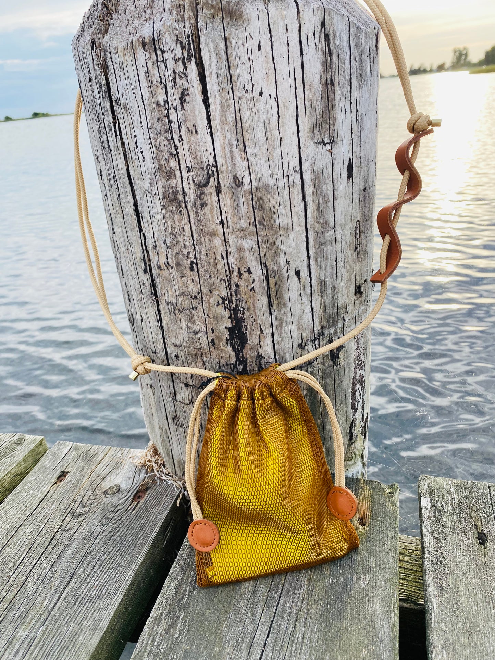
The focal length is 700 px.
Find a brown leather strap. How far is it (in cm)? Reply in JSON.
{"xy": [393, 207], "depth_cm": 66.8}
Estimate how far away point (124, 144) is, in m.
0.647
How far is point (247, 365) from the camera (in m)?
0.703
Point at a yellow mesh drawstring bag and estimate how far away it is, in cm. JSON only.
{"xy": [265, 481], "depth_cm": 66.6}
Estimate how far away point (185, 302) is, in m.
0.684
